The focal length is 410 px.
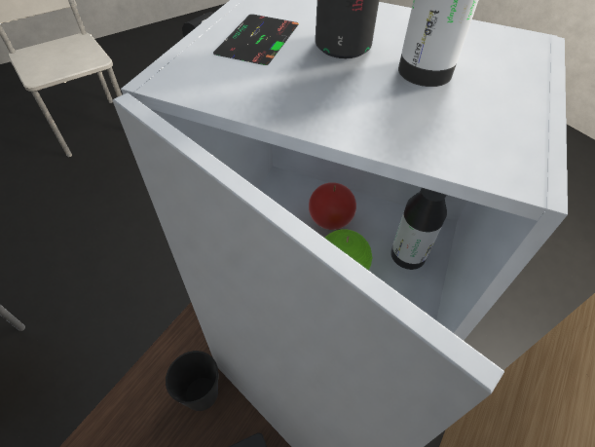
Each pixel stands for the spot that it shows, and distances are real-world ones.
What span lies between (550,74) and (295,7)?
257 mm

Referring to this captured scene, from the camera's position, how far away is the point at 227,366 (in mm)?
689

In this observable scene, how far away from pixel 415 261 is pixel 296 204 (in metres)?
0.203

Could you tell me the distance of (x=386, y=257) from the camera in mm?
583

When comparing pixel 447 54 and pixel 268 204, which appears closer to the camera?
pixel 268 204

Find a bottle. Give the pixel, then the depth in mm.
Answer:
(419, 228), 501 mm

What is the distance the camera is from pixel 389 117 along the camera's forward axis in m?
0.312

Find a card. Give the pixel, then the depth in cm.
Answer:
[256,39], 38.3 cm

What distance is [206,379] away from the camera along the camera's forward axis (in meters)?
0.766

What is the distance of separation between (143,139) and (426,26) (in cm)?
23.5

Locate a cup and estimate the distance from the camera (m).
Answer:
[193, 380], 0.761 m

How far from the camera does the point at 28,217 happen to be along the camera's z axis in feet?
6.806

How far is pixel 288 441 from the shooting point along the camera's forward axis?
68.7cm

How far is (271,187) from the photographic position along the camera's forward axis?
26.23 inches

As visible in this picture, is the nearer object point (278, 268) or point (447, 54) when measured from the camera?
point (278, 268)

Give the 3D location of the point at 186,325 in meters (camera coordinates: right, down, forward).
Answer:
(-0.227, 0.210, 0.836)

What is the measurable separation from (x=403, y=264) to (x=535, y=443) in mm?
471

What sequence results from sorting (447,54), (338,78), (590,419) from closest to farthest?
(447,54)
(338,78)
(590,419)

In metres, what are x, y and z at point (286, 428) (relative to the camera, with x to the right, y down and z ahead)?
(-0.016, 0.316, 0.628)

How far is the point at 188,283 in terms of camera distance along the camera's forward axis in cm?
52.3
